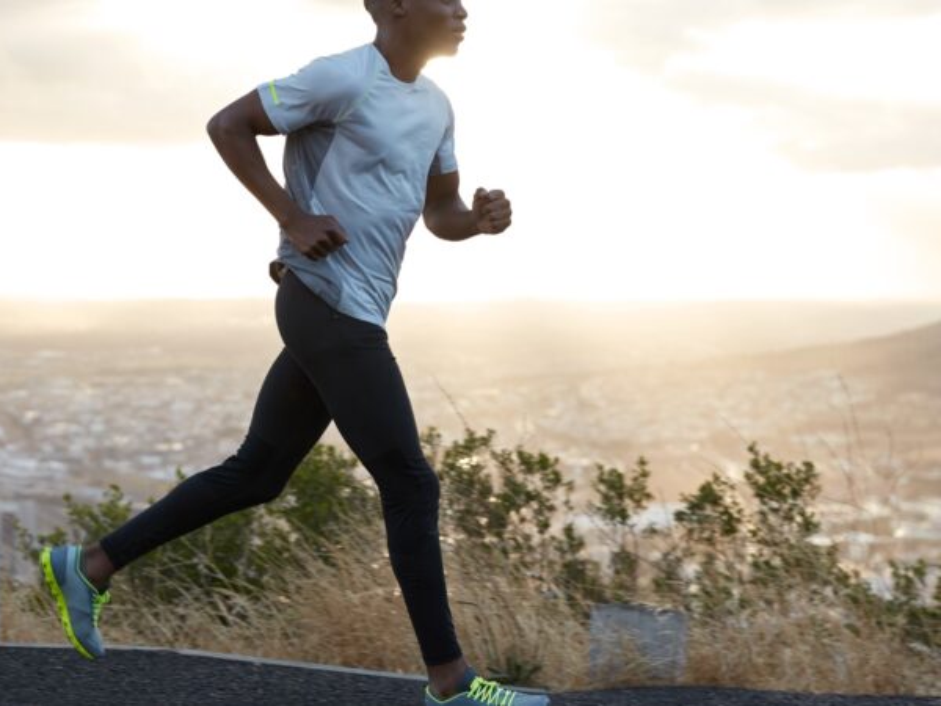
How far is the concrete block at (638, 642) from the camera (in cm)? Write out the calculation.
Edges: (587, 642), (687, 642)
Physical span ≈ 30.6 cm
Span in the image = 687 - 587 = 100 px
Focal length ≈ 1720 px
Distance from the camera = focal length * physical span / span in the image = 1720 * 30.6 / 100 = 526.3 cm
